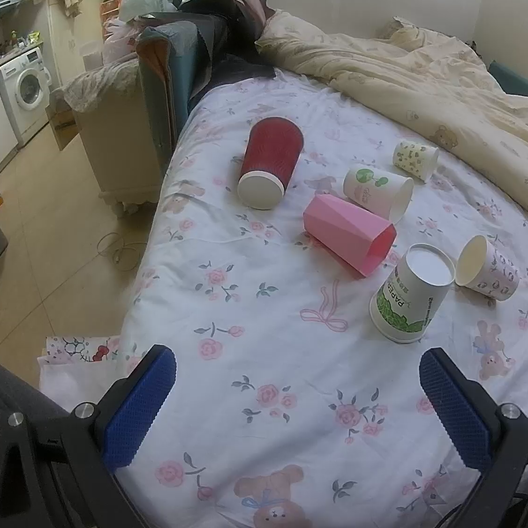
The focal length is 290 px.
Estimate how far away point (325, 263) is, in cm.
32.6
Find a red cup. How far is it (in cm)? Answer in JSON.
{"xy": [275, 141], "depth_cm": 36.9}
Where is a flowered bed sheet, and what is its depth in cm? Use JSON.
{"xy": [296, 429], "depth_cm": 20.3}
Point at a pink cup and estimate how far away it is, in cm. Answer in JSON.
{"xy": [361, 237], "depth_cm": 28.3}
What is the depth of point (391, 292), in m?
0.258
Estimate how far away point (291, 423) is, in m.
0.206
